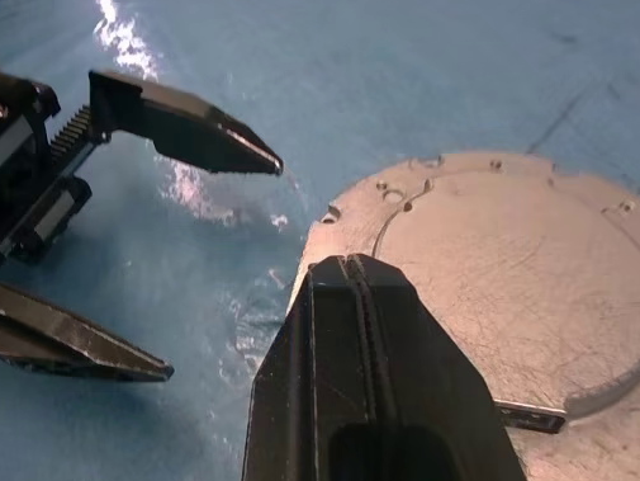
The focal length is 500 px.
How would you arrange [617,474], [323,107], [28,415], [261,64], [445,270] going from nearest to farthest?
[617,474]
[445,270]
[28,415]
[323,107]
[261,64]

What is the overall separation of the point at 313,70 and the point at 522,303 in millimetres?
171

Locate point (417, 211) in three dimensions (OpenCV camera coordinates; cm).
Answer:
(2.5, -0.7, 12.9)

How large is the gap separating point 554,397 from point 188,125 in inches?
5.15

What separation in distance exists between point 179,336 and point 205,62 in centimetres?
16.0

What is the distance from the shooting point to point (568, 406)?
94 mm

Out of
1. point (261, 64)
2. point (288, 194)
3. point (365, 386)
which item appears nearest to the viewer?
point (365, 386)

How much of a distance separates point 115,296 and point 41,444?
0.168ft

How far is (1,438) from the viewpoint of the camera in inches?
5.69

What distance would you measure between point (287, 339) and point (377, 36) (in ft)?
0.706

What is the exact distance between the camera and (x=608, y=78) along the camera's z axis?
0.686 feet

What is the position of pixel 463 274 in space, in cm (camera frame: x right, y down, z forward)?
(3.1, 0.7, 11.2)

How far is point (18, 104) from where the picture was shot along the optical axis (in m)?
0.136

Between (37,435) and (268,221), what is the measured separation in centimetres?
10.0

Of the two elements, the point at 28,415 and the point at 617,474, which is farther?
the point at 28,415

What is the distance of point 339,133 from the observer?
0.211 meters

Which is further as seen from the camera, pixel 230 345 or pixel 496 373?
pixel 230 345

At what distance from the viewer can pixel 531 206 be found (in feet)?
0.397

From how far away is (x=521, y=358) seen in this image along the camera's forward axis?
0.099 metres

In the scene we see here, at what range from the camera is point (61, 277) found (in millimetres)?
182

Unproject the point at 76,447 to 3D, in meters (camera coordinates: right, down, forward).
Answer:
(-0.070, 0.059, 0.142)

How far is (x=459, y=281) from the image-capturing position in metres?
0.111

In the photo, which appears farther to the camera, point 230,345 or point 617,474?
point 230,345
